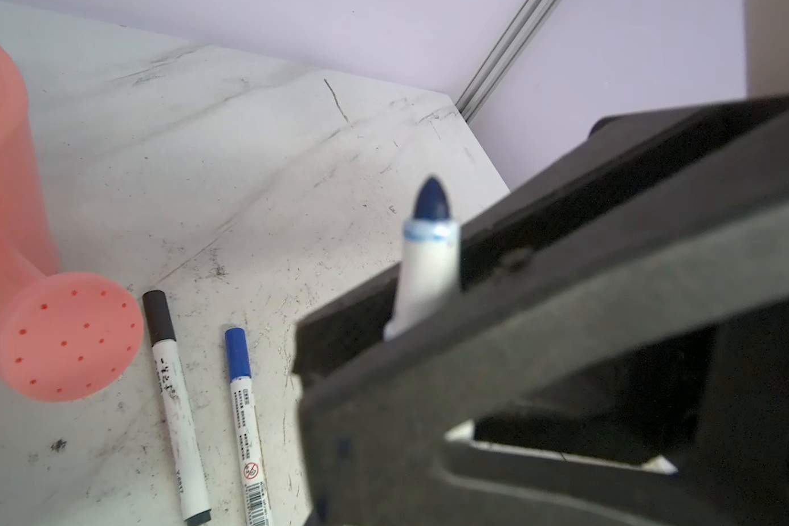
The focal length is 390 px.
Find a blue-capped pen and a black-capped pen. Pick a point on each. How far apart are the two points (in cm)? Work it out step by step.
Blue-capped pen: pixel (249, 448), depth ≈ 23.7 cm
Black-capped pen: pixel (175, 407), depth ≈ 22.7 cm
Gap in the image plane ≈ 4.8 cm
Depth gap = 23.7 − 22.7 = 1.0 cm
Straight-line distance = √(gap in the image plane² + depth gap²) = √(4.8² + 1.0²) = 4.9 cm
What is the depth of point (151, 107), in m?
0.336
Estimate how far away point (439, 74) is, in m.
0.637
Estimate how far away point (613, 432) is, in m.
0.082
